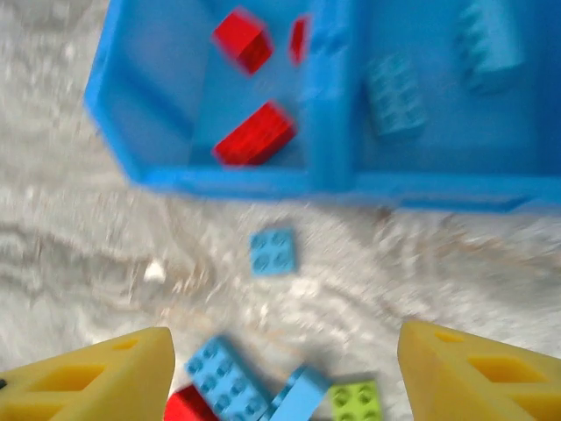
Were the blue bin seen at (166, 96) exchanged with an item placed at the very middle of the picture, in which direction, right or left, would the blue bin seen at (166, 96) be carried?
right
Is the strip of image to the left of the blue bin seen at (166, 96) narrower than the strip to its right?
yes
